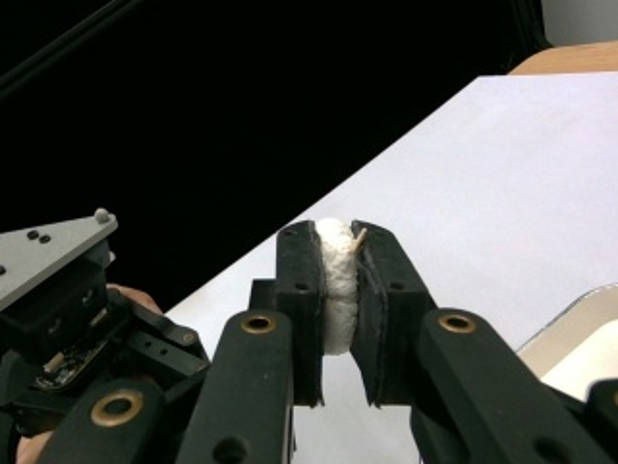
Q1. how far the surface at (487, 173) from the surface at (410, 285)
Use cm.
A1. Approx. 33.0 cm.

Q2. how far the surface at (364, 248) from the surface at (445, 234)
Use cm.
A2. Approx. 25.4 cm.

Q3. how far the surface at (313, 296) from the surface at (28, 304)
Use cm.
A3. Approx. 12.1 cm.

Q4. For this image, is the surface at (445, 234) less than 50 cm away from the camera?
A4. Yep.

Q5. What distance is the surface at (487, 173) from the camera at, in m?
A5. Approx. 0.374 m.

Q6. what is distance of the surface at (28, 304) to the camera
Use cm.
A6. Approx. 14.5 cm.

